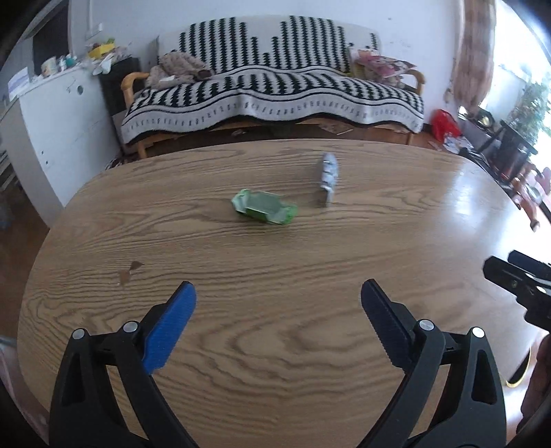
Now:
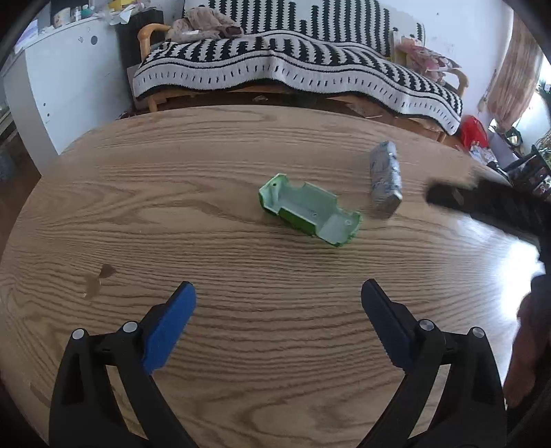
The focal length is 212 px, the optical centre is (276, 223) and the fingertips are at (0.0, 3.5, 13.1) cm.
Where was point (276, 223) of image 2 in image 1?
[247, 220]
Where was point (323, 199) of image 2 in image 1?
[272, 199]
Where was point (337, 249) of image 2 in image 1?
[286, 229]
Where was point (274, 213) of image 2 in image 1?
[243, 213]
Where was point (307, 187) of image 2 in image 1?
[262, 194]
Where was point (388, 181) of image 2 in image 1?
[320, 180]
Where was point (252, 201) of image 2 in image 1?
[230, 209]
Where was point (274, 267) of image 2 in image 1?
[248, 246]
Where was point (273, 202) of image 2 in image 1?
[243, 207]
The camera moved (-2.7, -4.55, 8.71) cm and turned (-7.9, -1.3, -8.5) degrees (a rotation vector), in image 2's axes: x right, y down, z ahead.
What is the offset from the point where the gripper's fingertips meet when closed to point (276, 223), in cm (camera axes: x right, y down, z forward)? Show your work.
Same point in image 1: (247, 220)
Lens distortion: small
With the camera's turn undone = (247, 220) rotated by (7.9, 1.3, 8.5) degrees = (254, 187)
Shift in y = 187 - 223 = -36 px
Pixels from centre = 187 - 223 = -36 px
Depth = (focal length * move down - pixels from centre * move ahead) / shift = (212 * (-4.55) - (-36) * 8.71) / (-36) = (-964.6 - (-313.56)) / (-36) = -651.04 / (-36) = 18.1 cm
Right of the camera = (x - centre x) * depth / focal length = (276 - 276) * 18.1 / 212 = 0.0 cm
Down from the camera = (y - centre y) * depth / focal length = (223 - 223) * 18.1 / 212 = 0.0 cm
Offset = (right, down, depth) - fingertips = (0.0, 0.0, 18.1) - (0.0, 3.5, 13.1) = (0.0, -3.5, 5.0) cm
Between the fingers? no
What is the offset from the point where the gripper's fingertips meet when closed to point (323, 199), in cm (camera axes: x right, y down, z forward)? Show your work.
Same point in image 1: (272, 199)
Lens distortion: small
With the camera's turn undone = (272, 199) rotated by (7.9, 1.3, 8.5) degrees = (283, 169)
Shift in x = 283 - 323 = -40 px
Pixels from centre = 283 - 276 = 7 px
Depth = (focal length * move right - pixels from centre * move ahead) / shift = (212 * (-2.7) - 7 * 8.71) / (-40) = (-572.4 - 60.97) / (-40) = -633.37 / (-40) = 15.8 cm
Right of the camera = (x - centre x) * depth / focal length = (323 - 276) * 15.8 / 212 = 3.5 cm
Down from the camera = (y - centre y) * depth / focal length = (199 - 223) * 15.8 / 212 = -1.8 cm
Offset = (right, down, depth) - fingertips = (3.5, -1.8, 15.8) - (0.0, 3.5, 13.1) = (3.5, -5.3, 2.7) cm
Between the fingers? no
